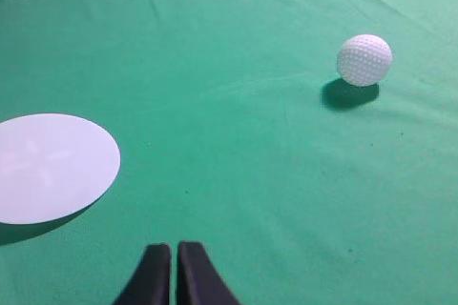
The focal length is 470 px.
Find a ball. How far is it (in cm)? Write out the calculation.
Location: (364, 59)
Edges: (364, 34), (364, 87)
Size in pixels = 87 − 34 = 53 px
Physical size ≈ 4.0 cm
Distance = focal length × physical size / size in pixels = 470 × 4.0 / 53 = 35.5 cm
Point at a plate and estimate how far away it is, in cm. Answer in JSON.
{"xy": [35, 169], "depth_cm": 34.0}
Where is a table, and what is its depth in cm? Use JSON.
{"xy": [243, 191], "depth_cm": 30.8}
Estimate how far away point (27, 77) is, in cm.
46.3
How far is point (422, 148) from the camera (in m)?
0.319
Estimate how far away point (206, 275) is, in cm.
9.8
